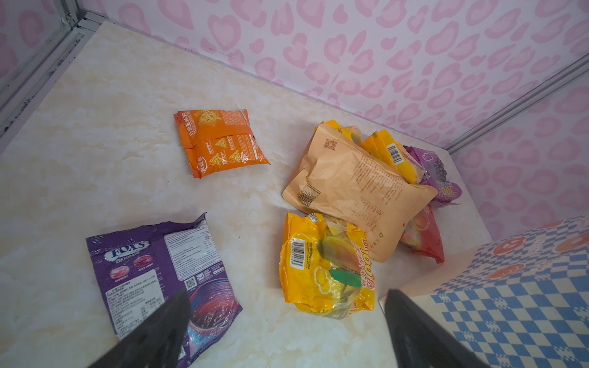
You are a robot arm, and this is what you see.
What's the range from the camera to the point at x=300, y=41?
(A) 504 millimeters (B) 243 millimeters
A
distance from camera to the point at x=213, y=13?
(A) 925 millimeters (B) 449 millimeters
B
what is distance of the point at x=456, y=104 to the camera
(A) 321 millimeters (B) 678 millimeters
B
